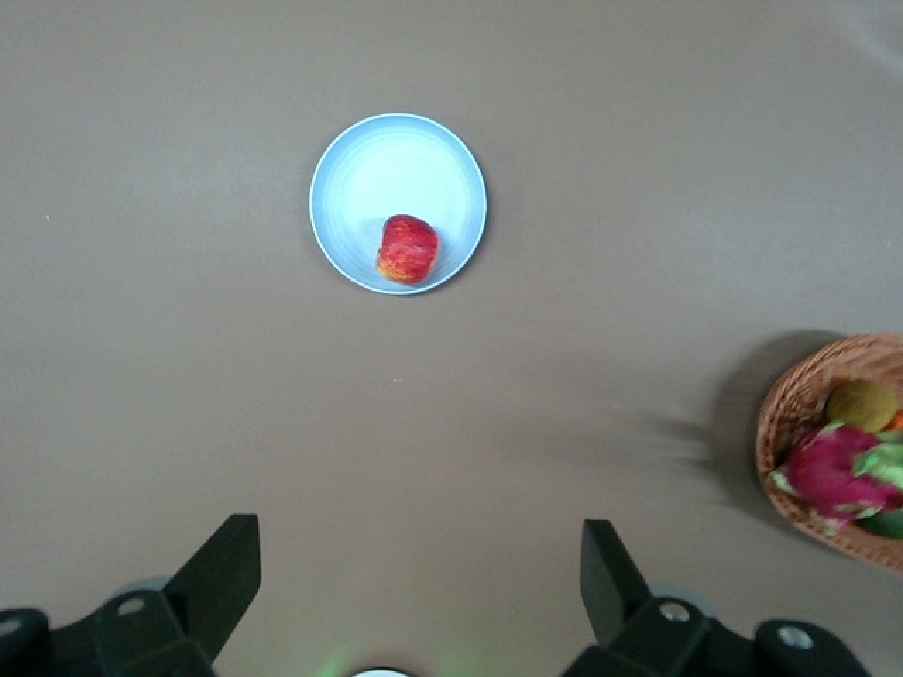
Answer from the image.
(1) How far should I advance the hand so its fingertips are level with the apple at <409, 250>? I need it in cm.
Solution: 41.5cm
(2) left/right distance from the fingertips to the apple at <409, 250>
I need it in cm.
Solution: Left by 3.8cm
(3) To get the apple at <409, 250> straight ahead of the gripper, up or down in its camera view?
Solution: Up
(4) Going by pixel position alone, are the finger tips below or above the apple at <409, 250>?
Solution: Below
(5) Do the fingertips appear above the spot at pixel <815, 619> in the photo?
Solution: Yes
